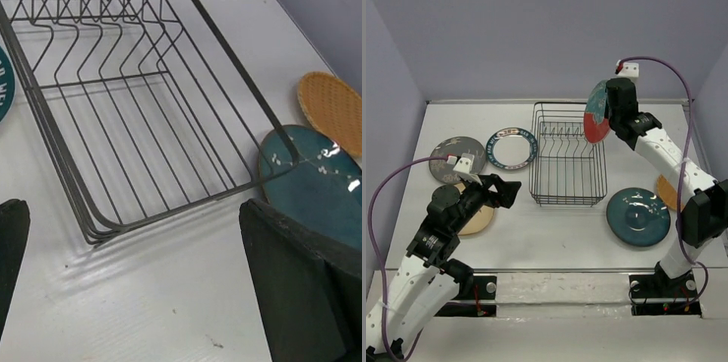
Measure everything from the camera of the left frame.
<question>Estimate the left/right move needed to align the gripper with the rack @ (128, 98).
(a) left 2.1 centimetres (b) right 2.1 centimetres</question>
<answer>a</answer>
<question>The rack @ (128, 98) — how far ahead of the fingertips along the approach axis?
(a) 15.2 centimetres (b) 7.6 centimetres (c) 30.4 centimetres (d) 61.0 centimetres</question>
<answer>c</answer>
